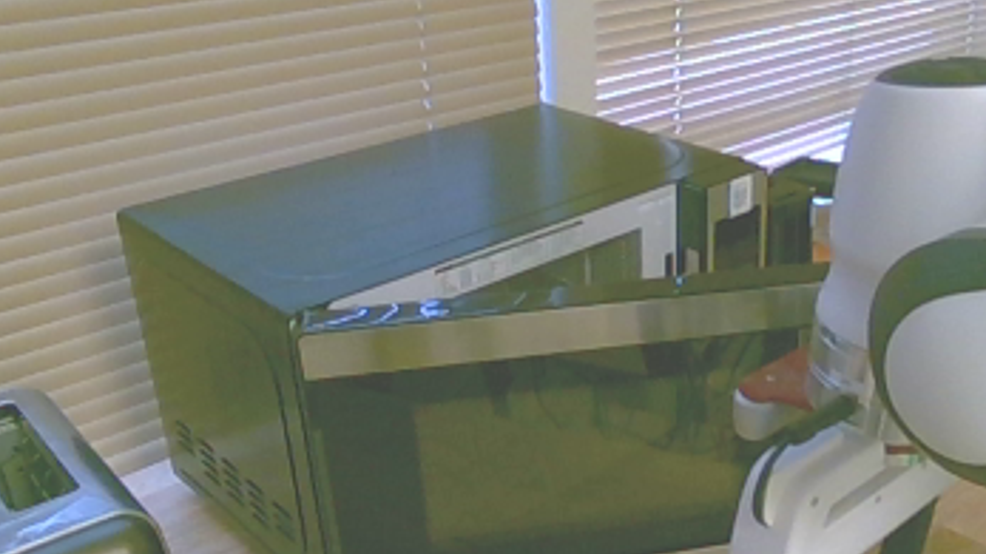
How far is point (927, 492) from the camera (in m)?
0.617
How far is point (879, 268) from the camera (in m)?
0.510
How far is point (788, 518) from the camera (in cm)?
52.0
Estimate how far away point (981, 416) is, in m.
0.396
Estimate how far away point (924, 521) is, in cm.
64.9
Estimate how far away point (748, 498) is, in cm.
53.5
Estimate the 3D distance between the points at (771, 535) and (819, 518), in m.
0.025
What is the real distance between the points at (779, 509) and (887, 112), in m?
0.187
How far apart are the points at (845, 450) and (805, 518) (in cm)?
4.0
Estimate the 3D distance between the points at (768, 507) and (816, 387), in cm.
7.0
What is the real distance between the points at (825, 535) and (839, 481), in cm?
3.1
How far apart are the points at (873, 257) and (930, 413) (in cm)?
11.7
